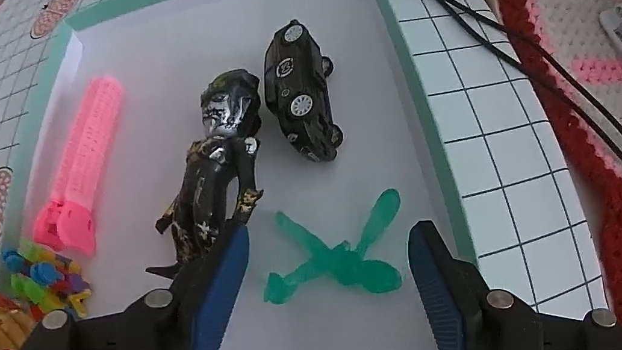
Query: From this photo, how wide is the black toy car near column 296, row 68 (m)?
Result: 0.029 meters
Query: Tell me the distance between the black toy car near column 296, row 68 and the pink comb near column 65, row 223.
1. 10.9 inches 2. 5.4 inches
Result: 2
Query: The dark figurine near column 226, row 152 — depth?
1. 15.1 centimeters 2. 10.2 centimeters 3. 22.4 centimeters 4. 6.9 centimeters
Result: 1
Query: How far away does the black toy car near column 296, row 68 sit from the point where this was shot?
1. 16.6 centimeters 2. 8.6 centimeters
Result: 1
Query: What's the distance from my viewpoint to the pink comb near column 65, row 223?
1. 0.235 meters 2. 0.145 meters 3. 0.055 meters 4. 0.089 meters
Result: 2
